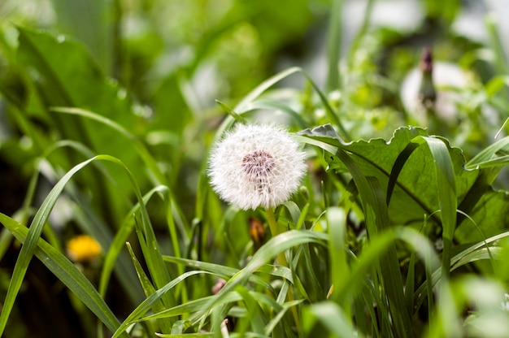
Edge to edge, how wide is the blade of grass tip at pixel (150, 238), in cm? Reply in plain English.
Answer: The span of the blade of grass tip at pixel (150, 238) from edge to edge is 0.6 cm.
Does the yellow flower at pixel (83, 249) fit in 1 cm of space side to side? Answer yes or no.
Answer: No.
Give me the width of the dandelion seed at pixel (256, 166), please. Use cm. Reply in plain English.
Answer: In reality, the dandelion seed at pixel (256, 166) is 4.0 cm wide.
